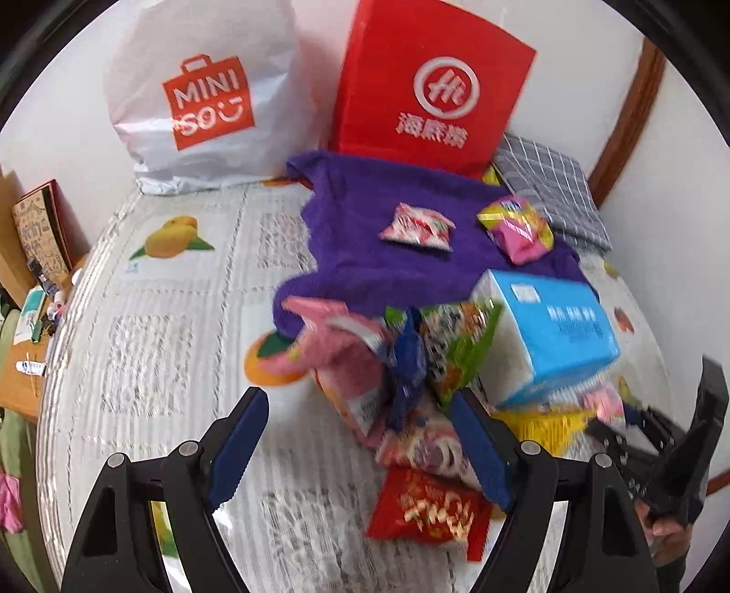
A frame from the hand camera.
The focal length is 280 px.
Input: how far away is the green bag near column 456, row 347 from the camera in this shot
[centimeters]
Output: ~15.8 centimeters
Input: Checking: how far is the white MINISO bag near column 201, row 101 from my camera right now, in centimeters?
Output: ~18.4 centimeters
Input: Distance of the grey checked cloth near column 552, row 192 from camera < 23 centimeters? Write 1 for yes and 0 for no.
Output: 0
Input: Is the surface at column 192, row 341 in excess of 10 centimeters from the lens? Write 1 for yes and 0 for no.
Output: 1
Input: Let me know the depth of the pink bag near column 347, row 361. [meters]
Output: ~0.141 meters
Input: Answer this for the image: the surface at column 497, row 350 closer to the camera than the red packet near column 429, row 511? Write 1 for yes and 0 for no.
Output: 0
